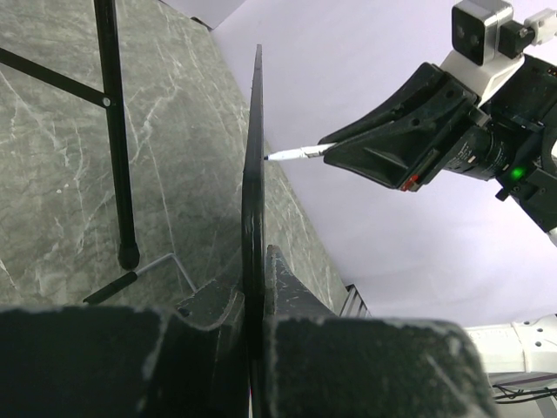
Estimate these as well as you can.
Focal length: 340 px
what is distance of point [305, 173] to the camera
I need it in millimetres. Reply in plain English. The estimated depth of point [305, 173] from the camera is 804 mm.
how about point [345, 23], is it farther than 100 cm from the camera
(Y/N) N
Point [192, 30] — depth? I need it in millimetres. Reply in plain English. Point [192, 30] has a depth from the camera of 710 mm.
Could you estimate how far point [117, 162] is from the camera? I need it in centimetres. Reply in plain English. Point [117, 162] appears at a camera distance of 27.4 cm.
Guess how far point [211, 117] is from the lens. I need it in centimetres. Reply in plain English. Measured from the camera, point [211, 117] is 61.0 cm away.
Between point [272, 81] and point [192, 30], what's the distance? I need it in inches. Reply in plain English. Point [192, 30] lies at a distance from point [272, 81] of about 7.9 in.
